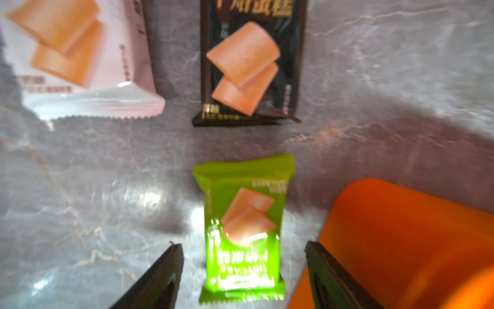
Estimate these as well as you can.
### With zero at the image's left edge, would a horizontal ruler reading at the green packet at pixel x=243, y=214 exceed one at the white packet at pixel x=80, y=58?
yes

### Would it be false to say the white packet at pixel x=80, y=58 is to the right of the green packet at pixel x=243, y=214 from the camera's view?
yes

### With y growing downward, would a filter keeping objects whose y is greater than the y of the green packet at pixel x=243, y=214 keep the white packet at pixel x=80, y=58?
no

